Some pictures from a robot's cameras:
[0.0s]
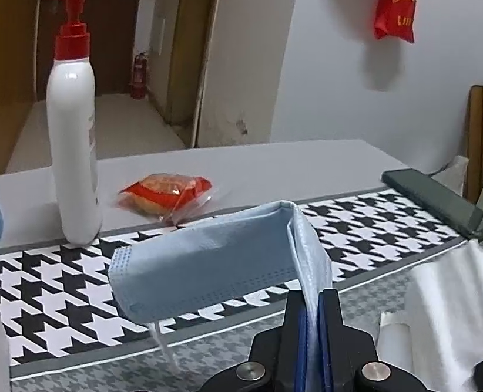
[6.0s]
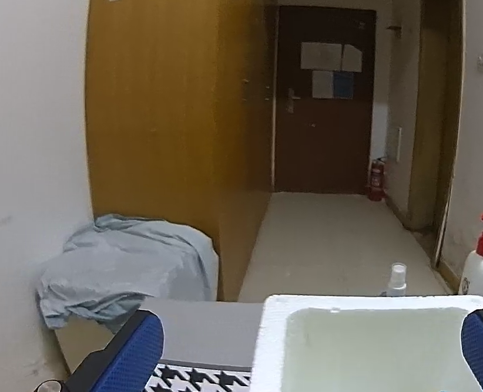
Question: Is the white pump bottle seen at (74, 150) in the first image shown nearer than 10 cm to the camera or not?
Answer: no

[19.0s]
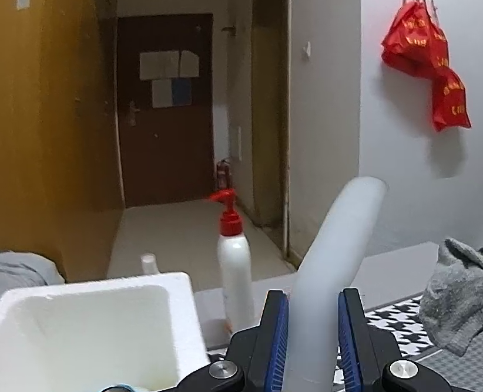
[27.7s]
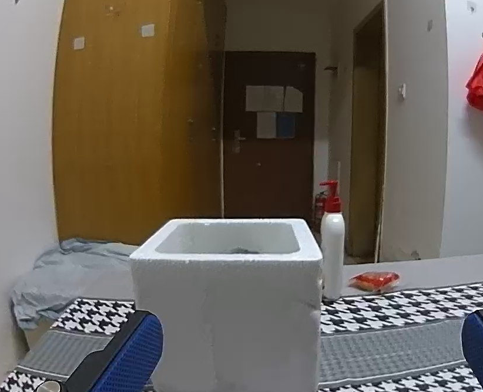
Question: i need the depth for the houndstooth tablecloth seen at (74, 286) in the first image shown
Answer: about 24.4 cm

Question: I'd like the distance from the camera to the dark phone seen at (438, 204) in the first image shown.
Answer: about 39.4 cm

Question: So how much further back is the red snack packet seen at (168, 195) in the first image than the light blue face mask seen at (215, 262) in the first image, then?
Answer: about 18.6 cm

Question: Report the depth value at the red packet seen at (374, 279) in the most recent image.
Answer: about 59.8 cm

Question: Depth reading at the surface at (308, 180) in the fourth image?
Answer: about 409.8 cm

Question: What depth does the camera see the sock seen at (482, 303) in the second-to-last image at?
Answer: about 16.4 cm

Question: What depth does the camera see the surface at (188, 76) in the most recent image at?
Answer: about 209.8 cm

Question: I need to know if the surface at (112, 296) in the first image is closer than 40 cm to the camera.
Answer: yes

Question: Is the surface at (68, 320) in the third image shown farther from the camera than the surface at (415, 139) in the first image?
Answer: no

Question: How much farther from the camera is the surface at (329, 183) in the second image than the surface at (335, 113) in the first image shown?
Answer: 237.6 cm

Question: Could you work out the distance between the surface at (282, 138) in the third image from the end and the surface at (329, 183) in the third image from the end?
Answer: about 70.8 cm

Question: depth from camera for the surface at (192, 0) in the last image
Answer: about 193.0 cm

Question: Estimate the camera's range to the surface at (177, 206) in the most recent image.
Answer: about 190.2 cm

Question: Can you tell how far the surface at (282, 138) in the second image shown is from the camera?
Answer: about 383.2 cm

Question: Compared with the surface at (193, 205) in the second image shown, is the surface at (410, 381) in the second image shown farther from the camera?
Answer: no

